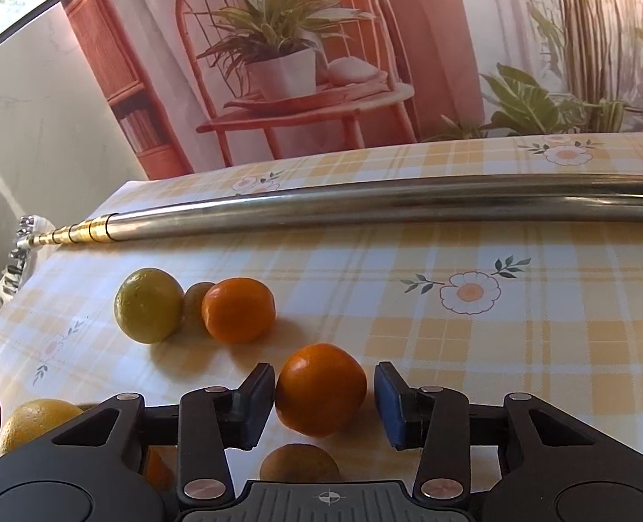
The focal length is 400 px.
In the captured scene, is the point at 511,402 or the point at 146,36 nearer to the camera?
the point at 511,402

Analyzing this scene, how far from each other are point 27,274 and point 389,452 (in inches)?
25.55

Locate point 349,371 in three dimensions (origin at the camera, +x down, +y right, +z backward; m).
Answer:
(0.037, 0.009, -0.132)

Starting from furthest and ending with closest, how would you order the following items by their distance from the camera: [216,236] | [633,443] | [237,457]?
[216,236], [237,457], [633,443]

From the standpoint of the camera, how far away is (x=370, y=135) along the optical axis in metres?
0.688

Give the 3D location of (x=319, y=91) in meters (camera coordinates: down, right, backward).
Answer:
(-0.298, -0.005, -0.668)

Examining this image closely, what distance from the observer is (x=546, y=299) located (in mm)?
174

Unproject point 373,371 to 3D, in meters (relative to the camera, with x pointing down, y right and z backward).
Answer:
(0.050, 0.023, -0.179)

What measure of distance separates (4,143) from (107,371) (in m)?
1.247

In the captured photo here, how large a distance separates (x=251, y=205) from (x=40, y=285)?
0.302 meters

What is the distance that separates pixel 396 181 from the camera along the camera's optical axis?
0.247 m

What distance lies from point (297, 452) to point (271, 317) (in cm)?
9.0

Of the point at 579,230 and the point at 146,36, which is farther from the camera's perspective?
the point at 146,36

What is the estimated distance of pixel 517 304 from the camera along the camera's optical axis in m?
0.179

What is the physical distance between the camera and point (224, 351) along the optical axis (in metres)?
0.219

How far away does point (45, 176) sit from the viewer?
1.091m

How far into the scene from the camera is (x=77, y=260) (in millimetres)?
399

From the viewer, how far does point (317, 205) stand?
0.881 feet

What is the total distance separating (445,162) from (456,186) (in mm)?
92

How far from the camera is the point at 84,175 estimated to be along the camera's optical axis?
1152 mm

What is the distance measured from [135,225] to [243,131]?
0.491 metres

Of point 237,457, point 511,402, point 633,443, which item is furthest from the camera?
point 237,457

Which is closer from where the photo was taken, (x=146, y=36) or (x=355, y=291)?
(x=355, y=291)
